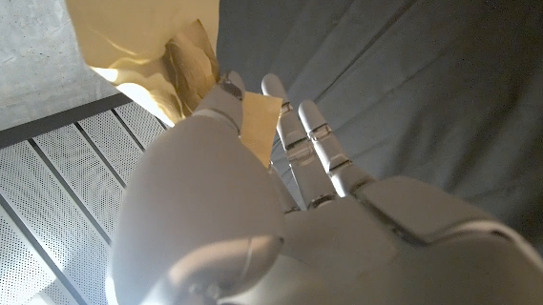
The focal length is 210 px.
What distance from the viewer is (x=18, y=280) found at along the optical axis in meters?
0.75

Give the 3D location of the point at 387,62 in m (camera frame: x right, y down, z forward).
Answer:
(0.253, -0.181, 0.488)

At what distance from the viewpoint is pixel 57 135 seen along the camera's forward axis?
101.8cm

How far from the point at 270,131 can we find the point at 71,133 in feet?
4.61

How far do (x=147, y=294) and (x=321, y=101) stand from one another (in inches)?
23.94

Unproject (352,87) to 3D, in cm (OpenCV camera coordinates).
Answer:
(19.9, -14.9, 54.6)

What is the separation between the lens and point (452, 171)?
0.51 meters

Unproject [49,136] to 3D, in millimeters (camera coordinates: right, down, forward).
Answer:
(-1108, -72, 996)

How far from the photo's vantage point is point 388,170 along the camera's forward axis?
0.58 meters

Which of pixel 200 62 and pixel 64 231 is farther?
pixel 64 231

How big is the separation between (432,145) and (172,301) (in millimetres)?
607

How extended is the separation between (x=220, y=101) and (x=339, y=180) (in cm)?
7.2

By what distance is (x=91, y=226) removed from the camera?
3.089ft

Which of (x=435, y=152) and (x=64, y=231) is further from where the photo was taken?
(x=64, y=231)

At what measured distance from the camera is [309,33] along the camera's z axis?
549 millimetres

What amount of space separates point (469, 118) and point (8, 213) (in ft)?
5.11

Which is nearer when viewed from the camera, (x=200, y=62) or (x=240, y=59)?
(x=200, y=62)

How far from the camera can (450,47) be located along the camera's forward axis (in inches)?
16.93

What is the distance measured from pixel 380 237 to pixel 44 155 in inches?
56.27

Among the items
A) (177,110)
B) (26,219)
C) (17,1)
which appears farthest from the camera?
(26,219)

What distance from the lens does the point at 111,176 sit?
107.8cm

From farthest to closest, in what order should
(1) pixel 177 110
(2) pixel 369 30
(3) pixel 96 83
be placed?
(3) pixel 96 83 → (2) pixel 369 30 → (1) pixel 177 110

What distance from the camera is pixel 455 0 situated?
1.321ft
